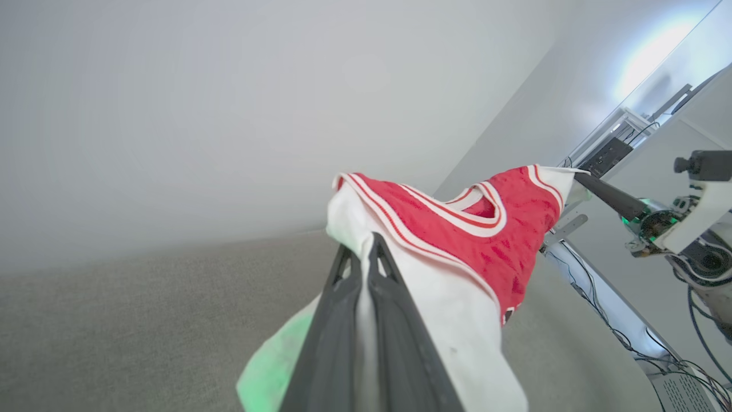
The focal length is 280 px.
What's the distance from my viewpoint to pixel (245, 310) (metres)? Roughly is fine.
0.27 metres
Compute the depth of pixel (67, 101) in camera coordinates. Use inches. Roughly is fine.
9 inches
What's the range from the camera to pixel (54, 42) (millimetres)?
198 millimetres
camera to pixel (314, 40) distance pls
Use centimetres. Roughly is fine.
29 centimetres
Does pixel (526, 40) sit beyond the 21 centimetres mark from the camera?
Yes
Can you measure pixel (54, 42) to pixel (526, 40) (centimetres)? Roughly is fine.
57 centimetres
